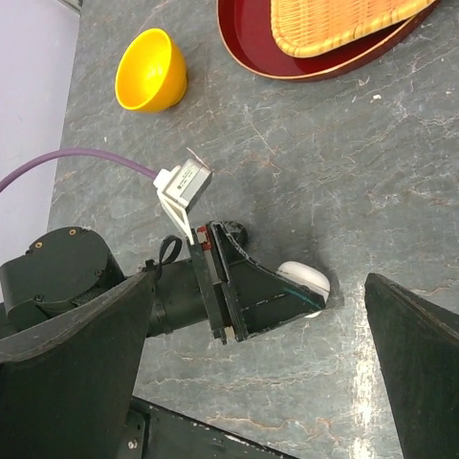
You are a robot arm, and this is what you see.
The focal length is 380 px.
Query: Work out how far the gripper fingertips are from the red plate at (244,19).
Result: 17.1 in
